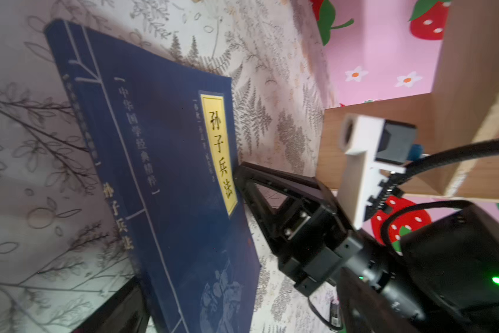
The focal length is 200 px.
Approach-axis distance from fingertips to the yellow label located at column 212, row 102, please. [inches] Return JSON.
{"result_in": 4.1}

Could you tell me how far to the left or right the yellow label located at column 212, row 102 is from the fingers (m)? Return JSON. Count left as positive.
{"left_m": 0.026}

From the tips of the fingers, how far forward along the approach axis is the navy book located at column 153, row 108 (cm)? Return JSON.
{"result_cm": 4.3}

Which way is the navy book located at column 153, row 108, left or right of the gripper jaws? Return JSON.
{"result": "left"}

